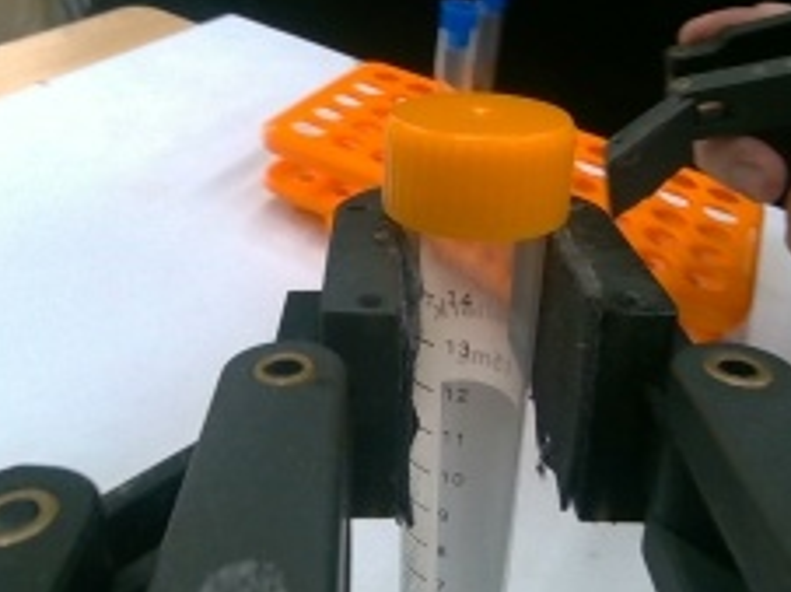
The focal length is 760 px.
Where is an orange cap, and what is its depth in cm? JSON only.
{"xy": [477, 166], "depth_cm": 8.5}
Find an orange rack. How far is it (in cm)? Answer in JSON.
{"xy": [694, 232], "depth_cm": 36.0}
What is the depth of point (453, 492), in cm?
9.6
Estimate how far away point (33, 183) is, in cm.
39.6
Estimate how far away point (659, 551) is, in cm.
7.7
